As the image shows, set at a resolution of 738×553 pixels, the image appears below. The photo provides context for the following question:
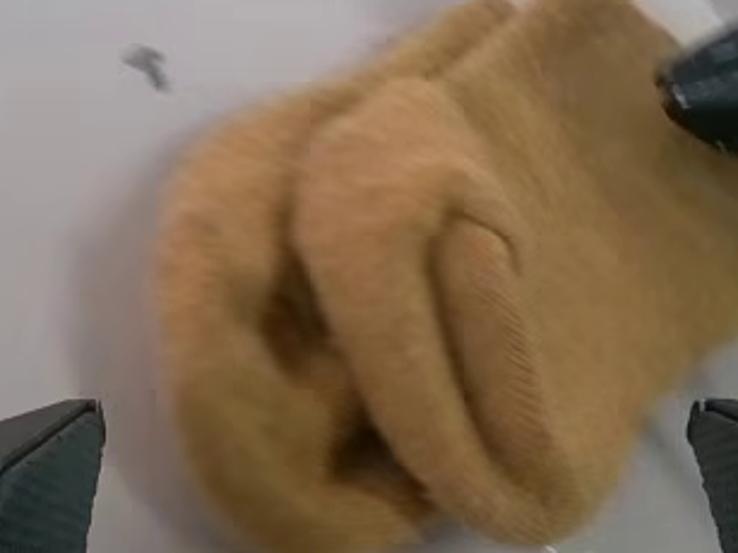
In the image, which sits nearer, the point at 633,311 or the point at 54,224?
the point at 54,224

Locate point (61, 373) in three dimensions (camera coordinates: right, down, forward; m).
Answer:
(-0.038, 0.012, 0.114)

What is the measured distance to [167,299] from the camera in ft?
0.400

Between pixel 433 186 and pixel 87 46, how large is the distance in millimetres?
60

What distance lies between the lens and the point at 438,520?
0.433ft

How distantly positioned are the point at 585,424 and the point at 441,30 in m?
0.091

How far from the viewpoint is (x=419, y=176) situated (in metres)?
0.127

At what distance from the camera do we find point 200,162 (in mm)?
140

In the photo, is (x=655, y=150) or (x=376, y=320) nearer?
(x=376, y=320)

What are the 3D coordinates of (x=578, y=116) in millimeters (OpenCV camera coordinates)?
(42, -32, 200)

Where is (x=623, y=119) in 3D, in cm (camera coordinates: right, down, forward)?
(5.3, -3.3, 20.7)

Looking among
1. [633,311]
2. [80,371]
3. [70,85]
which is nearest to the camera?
[80,371]

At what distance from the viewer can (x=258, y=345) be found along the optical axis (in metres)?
0.122

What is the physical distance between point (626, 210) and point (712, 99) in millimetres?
29

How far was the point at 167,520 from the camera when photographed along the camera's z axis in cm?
11.3

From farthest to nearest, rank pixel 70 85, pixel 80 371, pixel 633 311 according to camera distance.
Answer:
pixel 633 311
pixel 70 85
pixel 80 371

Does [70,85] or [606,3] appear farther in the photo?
[606,3]

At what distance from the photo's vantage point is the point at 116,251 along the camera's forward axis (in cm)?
12.9

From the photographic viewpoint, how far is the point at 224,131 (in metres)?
0.148

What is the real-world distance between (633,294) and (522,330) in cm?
6.7

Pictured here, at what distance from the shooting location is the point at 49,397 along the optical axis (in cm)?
11.1

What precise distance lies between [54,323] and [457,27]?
11.8 centimetres

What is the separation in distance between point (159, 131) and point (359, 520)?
67 mm
